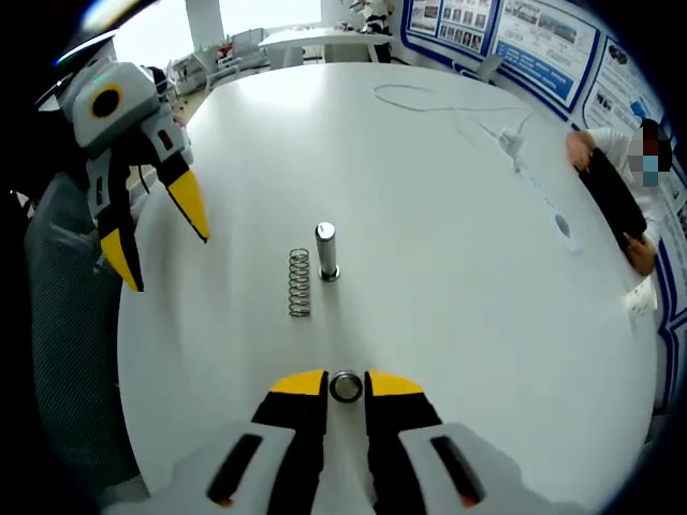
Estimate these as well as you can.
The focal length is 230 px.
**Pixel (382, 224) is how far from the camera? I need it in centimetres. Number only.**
20.2

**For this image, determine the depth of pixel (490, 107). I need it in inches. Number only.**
15.6

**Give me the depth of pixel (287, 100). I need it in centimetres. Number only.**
33.5

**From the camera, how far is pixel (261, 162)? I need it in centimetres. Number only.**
24.3

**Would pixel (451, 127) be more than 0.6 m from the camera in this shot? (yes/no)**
No.

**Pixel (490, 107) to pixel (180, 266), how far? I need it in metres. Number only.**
0.711

